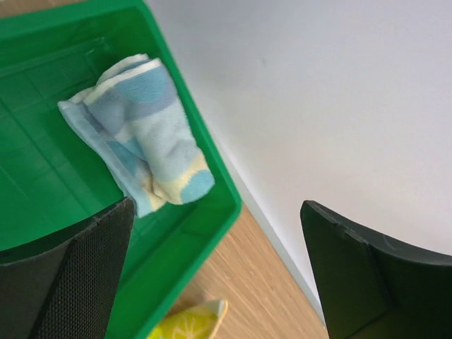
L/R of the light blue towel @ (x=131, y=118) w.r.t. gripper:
left
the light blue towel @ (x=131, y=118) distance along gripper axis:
93 mm
